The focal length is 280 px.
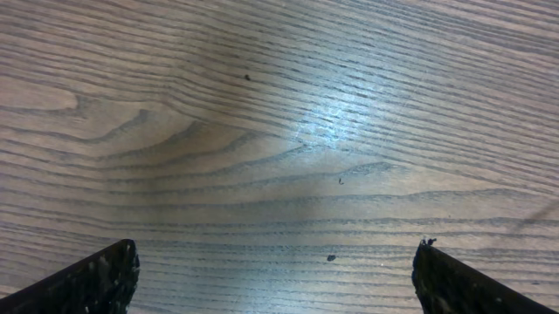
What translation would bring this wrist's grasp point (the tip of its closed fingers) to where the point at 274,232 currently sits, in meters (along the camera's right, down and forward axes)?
(-0.003, 0.013, 0.081)

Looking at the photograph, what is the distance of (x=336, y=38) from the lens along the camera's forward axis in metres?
0.163

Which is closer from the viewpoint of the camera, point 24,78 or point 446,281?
point 446,281

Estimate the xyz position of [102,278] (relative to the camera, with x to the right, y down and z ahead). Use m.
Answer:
(-0.048, 0.033, 0.076)

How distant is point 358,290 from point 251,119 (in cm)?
12.9

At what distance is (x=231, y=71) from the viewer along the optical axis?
0.162 meters

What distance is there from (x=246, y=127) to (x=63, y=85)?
0.348ft

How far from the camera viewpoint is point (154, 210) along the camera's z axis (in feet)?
0.560

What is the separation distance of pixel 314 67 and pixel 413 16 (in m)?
0.065

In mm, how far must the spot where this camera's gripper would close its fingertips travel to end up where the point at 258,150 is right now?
84

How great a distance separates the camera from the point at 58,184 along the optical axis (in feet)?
0.545

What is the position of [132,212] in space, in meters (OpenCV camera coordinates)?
(-0.089, 0.033, 0.170)

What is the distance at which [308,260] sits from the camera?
7.06 inches

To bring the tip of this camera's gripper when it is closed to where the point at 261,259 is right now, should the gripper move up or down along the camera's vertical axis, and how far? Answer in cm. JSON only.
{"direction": "down", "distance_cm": 3.0}

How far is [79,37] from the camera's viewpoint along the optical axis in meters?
0.156

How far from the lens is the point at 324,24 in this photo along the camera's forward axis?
16.2 centimetres

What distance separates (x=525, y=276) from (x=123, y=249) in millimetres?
241

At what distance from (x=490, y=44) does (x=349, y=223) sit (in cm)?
13.7

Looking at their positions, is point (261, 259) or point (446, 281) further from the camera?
point (261, 259)

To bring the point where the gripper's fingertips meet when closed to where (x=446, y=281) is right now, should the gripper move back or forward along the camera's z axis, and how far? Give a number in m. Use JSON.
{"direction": "back", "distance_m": 0.017}

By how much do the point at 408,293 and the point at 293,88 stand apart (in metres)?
0.152

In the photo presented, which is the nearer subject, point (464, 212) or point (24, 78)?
point (24, 78)

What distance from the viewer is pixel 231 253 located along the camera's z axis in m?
0.176

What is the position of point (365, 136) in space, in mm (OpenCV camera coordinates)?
(51, -13, 171)

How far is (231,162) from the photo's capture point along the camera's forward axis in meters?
0.169
